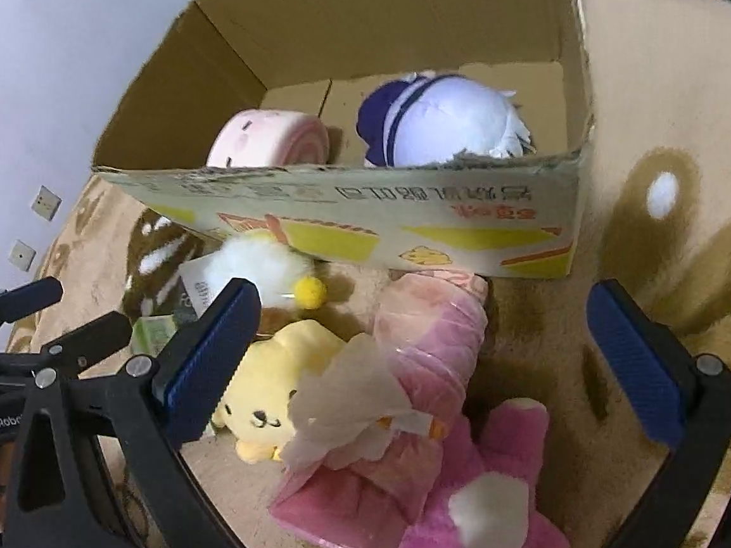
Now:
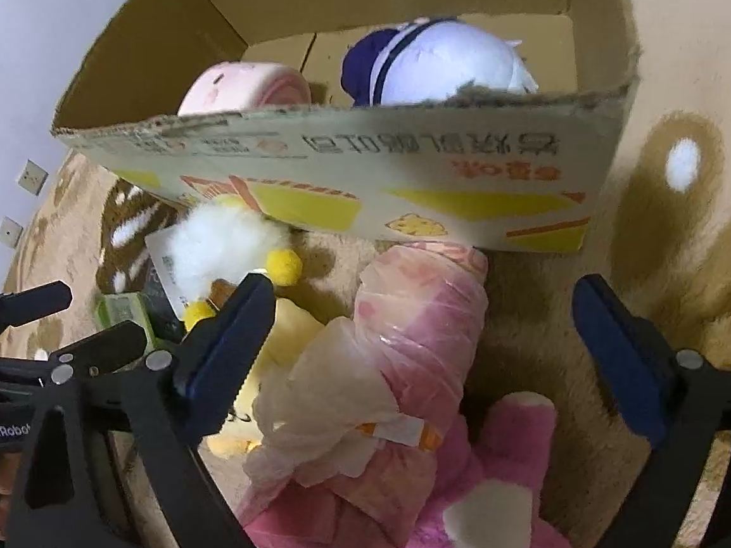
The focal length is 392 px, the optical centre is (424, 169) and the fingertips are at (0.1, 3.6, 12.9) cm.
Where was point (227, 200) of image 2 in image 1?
[257, 234]
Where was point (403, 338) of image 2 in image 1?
[415, 350]
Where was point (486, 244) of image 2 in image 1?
[485, 271]
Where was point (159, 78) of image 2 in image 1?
[188, 122]
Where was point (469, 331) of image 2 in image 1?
[471, 343]
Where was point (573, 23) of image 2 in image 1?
[563, 71]
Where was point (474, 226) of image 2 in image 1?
[474, 256]
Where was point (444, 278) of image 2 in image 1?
[449, 300]
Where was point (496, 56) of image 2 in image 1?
[492, 109]
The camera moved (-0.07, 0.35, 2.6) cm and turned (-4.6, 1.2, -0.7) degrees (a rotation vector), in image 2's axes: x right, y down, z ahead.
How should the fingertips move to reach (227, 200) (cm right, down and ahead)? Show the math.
Same point in image 1: (257, 234)
Lens distortion: too large to triangulate
Depth ≈ 16.0 cm
Right of the camera ≈ -8.9 cm
Down from the camera ≈ 1.4 cm
Offset = (right, down, depth) - fingertips = (-8.9, 1.4, 16.0) - (0.1, 3.6, 12.9) = (-9.0, -2.2, 3.1) cm
Is that point where the fingertips would close? no
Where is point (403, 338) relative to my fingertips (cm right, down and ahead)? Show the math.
Same point in image 1: (415, 350)
Lens distortion: too large to triangulate
Depth ≈ 11.2 cm
Right of the camera ≈ -0.7 cm
Down from the camera ≈ 5.2 cm
Offset = (right, down, depth) - fingertips = (-0.7, 5.2, 11.2) - (0.1, 3.6, 12.9) = (-0.8, 1.6, -1.7) cm
Is that point where the fingertips would close? maybe
